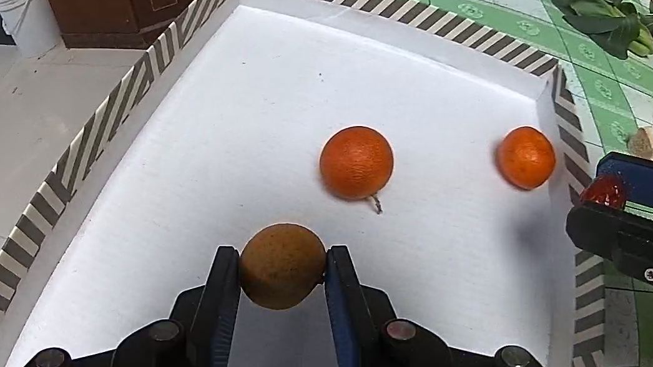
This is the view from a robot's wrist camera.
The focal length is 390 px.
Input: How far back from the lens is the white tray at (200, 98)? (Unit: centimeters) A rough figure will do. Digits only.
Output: 20
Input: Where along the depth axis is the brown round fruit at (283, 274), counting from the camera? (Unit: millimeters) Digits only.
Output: 108
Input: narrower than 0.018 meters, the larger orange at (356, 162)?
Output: No
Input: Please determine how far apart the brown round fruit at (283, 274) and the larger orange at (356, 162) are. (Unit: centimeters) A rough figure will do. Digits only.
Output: 6
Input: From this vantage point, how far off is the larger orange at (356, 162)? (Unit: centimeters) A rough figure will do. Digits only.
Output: 15
